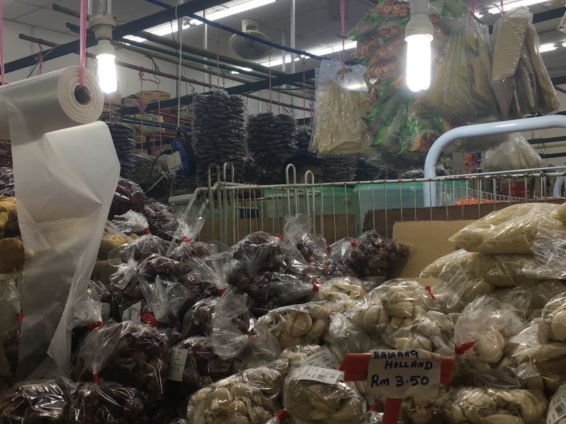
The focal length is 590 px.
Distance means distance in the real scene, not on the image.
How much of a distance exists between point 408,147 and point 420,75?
67 cm

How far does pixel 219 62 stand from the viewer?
15.3ft

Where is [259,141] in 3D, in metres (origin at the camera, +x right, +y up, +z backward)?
(-0.17, 0.52, -4.36)

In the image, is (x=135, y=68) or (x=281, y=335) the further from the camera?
(x=135, y=68)

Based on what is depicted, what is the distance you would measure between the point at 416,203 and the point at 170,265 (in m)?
1.60

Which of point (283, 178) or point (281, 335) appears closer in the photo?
point (281, 335)

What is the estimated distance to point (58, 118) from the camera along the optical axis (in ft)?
5.67

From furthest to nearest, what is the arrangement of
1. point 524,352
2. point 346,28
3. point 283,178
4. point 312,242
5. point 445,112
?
point 346,28
point 283,178
point 445,112
point 312,242
point 524,352

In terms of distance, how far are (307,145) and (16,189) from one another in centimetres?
292

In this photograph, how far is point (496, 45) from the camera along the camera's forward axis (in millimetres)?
2687

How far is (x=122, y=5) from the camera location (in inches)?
311

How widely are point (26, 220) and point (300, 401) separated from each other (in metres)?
1.12

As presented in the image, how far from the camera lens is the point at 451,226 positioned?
2.41 m

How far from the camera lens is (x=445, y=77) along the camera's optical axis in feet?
9.15

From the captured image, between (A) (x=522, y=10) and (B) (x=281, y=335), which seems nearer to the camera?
(B) (x=281, y=335)

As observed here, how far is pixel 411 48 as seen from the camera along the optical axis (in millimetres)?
2374

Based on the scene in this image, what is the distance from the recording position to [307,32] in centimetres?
883

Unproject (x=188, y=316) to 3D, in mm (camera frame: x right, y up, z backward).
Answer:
(-286, -318, -1818)

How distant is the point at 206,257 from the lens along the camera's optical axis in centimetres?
219

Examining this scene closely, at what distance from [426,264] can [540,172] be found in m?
0.60

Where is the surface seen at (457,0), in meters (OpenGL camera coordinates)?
(0.86, 1.04, -2.90)

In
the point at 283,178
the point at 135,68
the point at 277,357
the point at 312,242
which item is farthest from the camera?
the point at 135,68

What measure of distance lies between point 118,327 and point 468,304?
0.92 m
